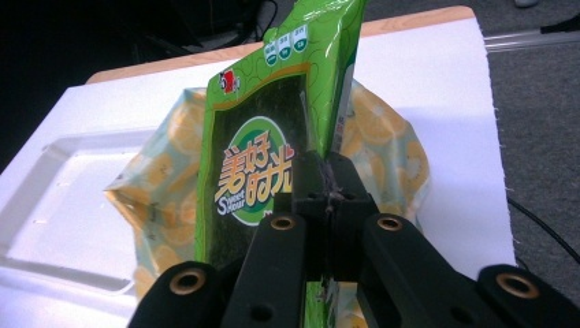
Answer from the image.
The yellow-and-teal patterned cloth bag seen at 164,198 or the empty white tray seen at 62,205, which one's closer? That would be the yellow-and-teal patterned cloth bag.
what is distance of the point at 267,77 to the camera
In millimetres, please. Its depth is about 151 mm.
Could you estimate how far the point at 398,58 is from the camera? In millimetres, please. The camera is 358 mm from the point at 398,58.
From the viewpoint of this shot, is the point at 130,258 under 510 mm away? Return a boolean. True
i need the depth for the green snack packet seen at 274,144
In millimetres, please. About 141 mm from the camera.
